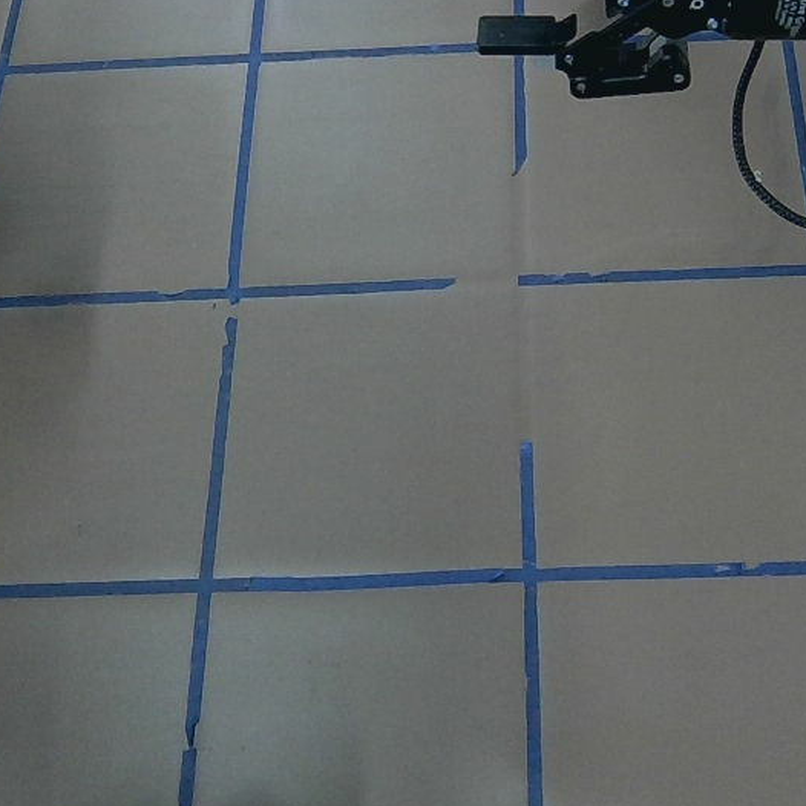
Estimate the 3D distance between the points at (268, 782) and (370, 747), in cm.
7.3
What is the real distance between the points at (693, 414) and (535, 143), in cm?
27.9
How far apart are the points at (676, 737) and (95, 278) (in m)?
0.588
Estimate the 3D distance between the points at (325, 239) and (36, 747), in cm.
43.5
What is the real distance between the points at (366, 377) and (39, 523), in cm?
27.3
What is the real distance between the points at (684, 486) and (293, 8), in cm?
57.1
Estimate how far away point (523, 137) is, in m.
0.943
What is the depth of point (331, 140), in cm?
95.0
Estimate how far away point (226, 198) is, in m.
0.935
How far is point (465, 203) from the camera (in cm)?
91.5
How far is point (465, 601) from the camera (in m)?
0.779
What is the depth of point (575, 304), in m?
0.871
